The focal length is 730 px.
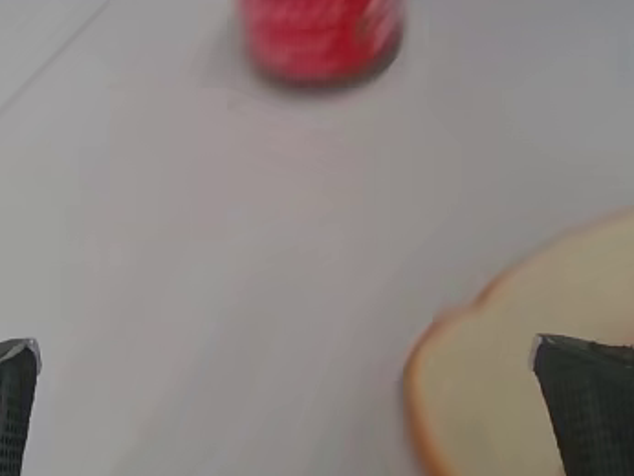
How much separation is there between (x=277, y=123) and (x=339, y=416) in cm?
11.7

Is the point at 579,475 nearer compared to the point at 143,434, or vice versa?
the point at 579,475

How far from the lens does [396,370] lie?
199mm

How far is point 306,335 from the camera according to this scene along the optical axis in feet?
0.686

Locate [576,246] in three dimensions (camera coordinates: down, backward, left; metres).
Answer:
(0.003, -0.216, -0.073)

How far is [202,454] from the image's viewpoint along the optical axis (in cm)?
18.9

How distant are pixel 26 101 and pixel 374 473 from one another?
209 mm

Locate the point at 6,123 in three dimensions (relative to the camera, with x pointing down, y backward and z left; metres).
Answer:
(-0.047, -0.285, 0.126)

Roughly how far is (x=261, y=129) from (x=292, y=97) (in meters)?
0.018

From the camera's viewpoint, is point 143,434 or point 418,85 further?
point 418,85

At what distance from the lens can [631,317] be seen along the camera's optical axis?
0.198 meters

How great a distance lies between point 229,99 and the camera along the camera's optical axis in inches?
10.88

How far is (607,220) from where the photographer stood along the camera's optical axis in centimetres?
22.3

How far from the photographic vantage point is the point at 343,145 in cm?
25.6

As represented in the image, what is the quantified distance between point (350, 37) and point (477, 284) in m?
0.095

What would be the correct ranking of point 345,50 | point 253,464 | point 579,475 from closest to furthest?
point 579,475 → point 253,464 → point 345,50

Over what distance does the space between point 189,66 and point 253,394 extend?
149 mm

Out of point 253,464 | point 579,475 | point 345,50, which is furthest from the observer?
point 345,50

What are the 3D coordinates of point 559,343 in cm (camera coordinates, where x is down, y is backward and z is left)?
(1.5, -10.5, -3.4)

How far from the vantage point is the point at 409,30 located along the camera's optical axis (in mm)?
289

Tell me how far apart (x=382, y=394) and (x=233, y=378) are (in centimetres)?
4.2

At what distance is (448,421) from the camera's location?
0.595 ft
